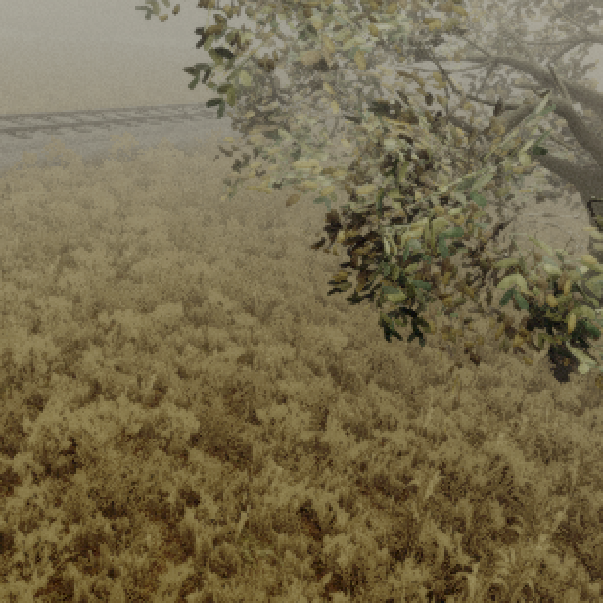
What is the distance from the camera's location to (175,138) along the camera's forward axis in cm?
2030

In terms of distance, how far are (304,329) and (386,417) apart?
1.89 metres

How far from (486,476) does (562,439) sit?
1603mm

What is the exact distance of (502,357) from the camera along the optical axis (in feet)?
35.0

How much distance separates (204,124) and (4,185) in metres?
10.2

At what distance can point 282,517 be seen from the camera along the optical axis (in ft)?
22.6

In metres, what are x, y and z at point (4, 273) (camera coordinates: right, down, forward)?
(-5.30, -0.52, 10.71)

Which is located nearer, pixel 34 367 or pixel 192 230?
pixel 34 367

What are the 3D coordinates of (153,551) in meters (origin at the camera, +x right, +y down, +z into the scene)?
(-1.44, 2.30, 6.31)

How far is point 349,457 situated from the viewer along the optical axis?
7.50 metres

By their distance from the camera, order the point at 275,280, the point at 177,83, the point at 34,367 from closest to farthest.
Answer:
the point at 34,367, the point at 275,280, the point at 177,83

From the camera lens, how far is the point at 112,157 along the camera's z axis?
1725cm

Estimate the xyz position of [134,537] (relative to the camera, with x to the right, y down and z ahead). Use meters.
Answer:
(-1.68, 2.24, 6.47)

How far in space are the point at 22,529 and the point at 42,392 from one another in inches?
77.5

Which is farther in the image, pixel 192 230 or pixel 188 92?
pixel 188 92

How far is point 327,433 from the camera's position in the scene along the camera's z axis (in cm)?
765

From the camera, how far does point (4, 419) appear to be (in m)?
6.73

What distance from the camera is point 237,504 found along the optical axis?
6.90 metres

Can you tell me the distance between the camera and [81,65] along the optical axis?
33.7 meters

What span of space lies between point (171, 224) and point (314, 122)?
167 inches

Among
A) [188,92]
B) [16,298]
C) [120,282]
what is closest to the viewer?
[16,298]

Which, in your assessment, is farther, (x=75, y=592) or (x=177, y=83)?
(x=177, y=83)
